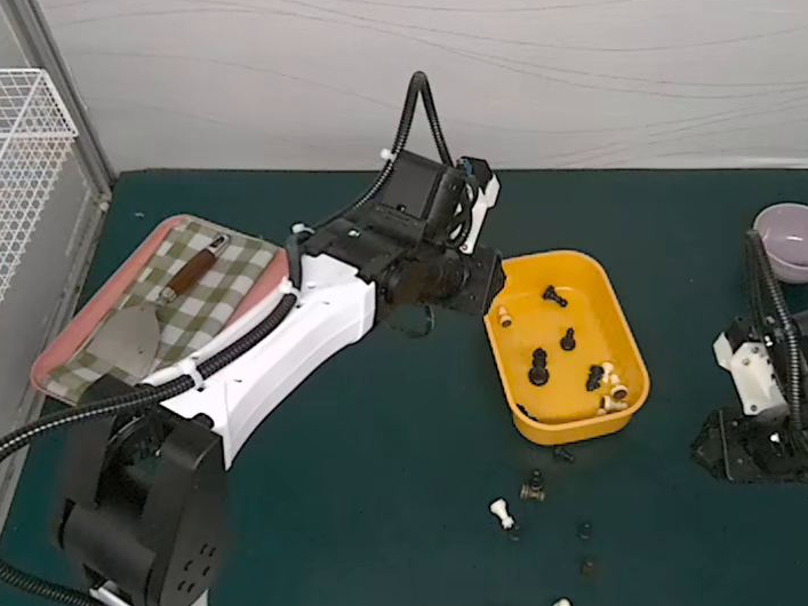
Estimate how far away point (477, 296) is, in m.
0.797
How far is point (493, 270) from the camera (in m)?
0.789
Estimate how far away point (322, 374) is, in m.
0.606
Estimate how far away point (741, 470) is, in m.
0.725
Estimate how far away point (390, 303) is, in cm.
64.9
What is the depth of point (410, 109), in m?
0.709
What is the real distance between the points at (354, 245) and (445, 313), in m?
0.182
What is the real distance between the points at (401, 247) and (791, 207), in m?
0.673
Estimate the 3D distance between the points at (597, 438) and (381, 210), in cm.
41.6
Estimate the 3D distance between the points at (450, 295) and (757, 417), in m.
0.295
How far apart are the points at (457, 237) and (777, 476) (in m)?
0.347
